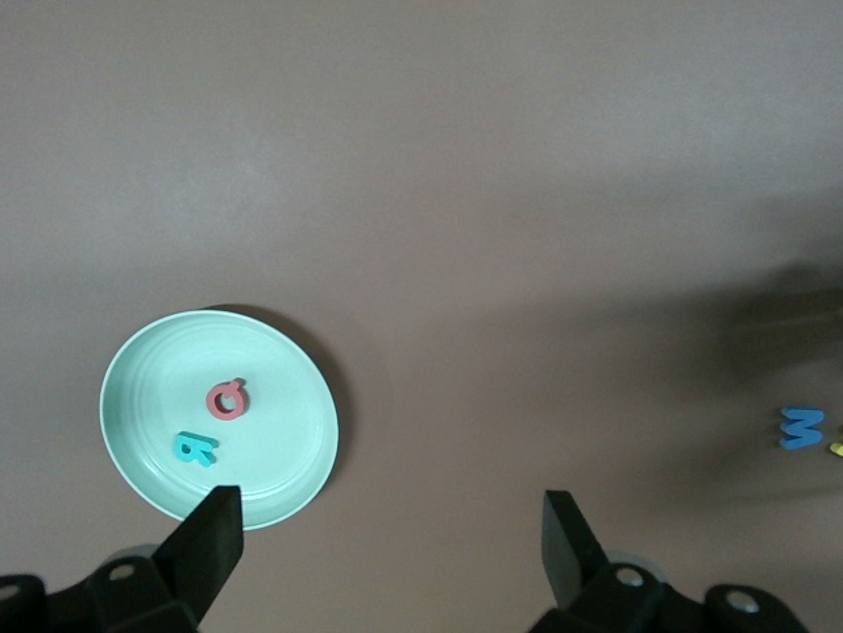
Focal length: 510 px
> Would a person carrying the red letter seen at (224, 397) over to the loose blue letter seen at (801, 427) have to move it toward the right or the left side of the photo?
right
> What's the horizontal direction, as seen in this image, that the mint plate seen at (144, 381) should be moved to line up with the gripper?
right
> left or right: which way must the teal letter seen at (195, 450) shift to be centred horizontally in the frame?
right
